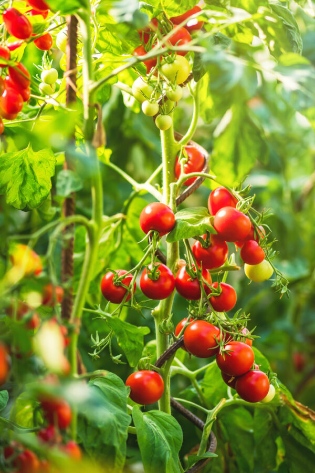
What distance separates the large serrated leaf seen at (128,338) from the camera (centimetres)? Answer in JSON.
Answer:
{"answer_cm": 69.6}
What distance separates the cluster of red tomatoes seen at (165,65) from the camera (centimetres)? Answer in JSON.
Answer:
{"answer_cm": 65.0}
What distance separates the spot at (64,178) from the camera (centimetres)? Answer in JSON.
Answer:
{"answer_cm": 51.7}
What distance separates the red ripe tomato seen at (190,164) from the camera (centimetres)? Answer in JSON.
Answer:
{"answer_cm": 76.1}
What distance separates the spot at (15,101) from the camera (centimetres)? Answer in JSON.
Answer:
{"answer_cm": 60.0}
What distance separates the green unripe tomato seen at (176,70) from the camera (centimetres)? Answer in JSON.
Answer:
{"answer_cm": 64.9}
